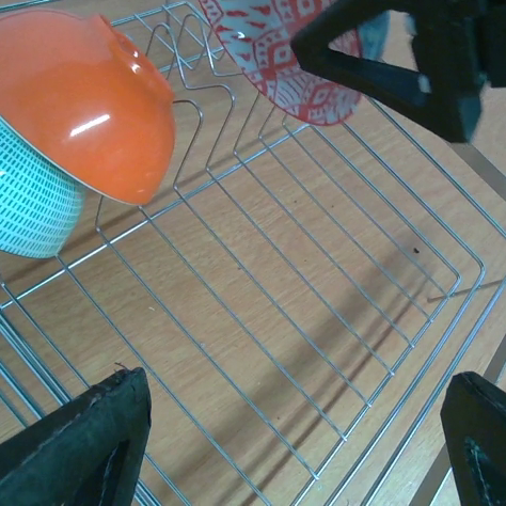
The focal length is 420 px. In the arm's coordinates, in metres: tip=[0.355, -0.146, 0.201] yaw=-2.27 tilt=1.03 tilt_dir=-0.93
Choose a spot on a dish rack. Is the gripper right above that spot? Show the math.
Dish rack: pixel (304, 284)
Going straight down, the gripper lands at: (185, 453)
Offset right in the picture ≈ 0.076 m
Offset up in the picture ≈ 0.124 m
Picture right, in the arm's axes = (cos(yaw), sin(yaw)) = (cos(-2.27), sin(-2.27)) = (-0.644, -0.765)
Picture up, in the arm's axes = (-sin(yaw), cos(yaw)) = (0.765, -0.644)
Move = offset right * picture right + offset up * picture up = 0.076 * (-0.644, -0.765) + 0.124 * (0.765, -0.644) = (0.046, -0.138) m
Target = tip + move = (0.355, -0.146) + (0.046, -0.138) = (0.401, -0.284) m
Distance to move = sqrt(0.046^2 + (-0.138)^2) = 0.145 m
Lined up (within 0.02 m)? 0.145 >= 0.02, so no
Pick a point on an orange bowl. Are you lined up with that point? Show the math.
Orange bowl: pixel (69, 83)
Going straight down, the gripper lands at: (185, 453)
Offset right in the picture ≈ -0.089 m
Offset up in the picture ≈ 0.138 m
Picture right, in the arm's axes = (cos(yaw), sin(yaw)) = (cos(-2.27), sin(-2.27)) = (-0.644, -0.765)
Picture up, in the arm's axes = (-sin(yaw), cos(yaw)) = (0.765, -0.644)
Move = offset right * picture right + offset up * picture up = -0.089 * (-0.644, -0.765) + 0.138 * (0.765, -0.644) = (0.163, -0.021) m
Target = tip + move = (0.355, -0.146) + (0.163, -0.021) = (0.518, -0.167) m
Distance to move = sqrt(0.163^2 + (-0.021)^2) = 0.164 m
Lined up (within 0.02 m)? 0.164 >= 0.02, so no
